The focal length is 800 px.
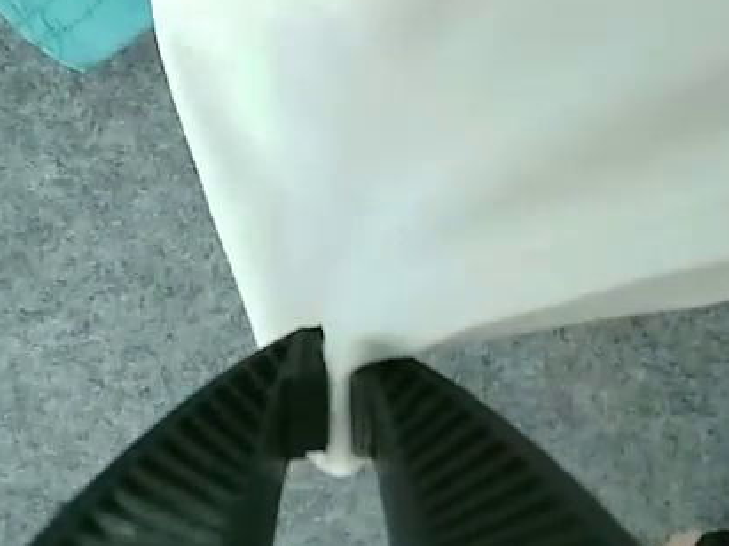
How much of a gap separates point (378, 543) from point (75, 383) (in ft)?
0.329

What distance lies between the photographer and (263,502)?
0.334ft

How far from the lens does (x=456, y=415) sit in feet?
0.366

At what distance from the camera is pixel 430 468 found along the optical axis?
0.102 metres

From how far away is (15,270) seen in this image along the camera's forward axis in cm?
22.7

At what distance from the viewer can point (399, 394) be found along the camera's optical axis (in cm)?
11.9

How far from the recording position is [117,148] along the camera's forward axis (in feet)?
0.693

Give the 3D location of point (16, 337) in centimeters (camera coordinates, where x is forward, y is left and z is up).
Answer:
(23.5, 10.0, -1.8)

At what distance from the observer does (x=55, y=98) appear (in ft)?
0.685

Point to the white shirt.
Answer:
(522, 91)

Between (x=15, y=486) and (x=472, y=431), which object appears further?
(x=15, y=486)

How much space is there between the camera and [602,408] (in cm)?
21.4

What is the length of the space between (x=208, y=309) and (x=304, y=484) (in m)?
0.059

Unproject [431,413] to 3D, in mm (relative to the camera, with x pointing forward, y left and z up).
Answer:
(113, -9, -20)

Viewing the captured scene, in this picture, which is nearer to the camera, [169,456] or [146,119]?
[169,456]

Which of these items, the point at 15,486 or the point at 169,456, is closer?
the point at 169,456

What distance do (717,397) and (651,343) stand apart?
23 millimetres
